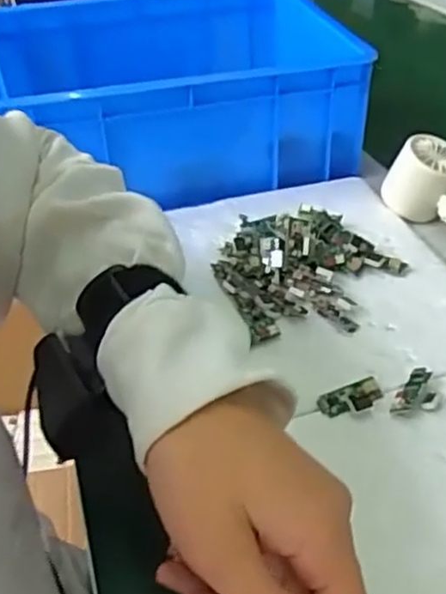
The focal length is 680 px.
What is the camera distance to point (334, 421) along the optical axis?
15.13 inches

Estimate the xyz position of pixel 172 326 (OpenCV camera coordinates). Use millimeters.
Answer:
(-21, 13, 298)

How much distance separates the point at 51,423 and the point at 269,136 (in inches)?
13.92

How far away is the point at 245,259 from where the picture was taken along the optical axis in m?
0.49

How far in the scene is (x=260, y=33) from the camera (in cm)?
72.5

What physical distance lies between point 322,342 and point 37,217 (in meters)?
0.19

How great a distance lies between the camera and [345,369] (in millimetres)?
416

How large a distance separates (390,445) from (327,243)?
182 mm

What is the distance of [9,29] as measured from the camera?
71.2cm

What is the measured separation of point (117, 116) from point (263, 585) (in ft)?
1.32

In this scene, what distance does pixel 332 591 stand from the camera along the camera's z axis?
10.17 inches

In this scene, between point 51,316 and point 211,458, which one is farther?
point 51,316

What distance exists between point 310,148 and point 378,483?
0.35 meters

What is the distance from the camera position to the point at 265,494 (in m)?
0.26

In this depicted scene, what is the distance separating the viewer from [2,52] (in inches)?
28.41

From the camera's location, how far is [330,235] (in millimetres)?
504

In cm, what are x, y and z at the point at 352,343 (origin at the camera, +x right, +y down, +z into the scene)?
(8.7, 3.1, 44.0)

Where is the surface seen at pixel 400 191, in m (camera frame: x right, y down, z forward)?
(0.154, -0.090, 0.571)

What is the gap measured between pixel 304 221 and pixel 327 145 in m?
0.13
